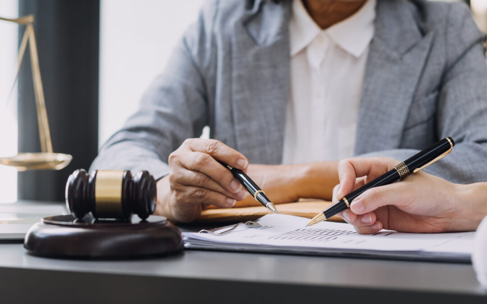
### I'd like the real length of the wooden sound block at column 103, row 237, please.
11.2 cm

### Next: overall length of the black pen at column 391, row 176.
14.2 cm

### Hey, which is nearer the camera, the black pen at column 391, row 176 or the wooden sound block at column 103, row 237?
the wooden sound block

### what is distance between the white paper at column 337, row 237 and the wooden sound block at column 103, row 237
19.2 cm

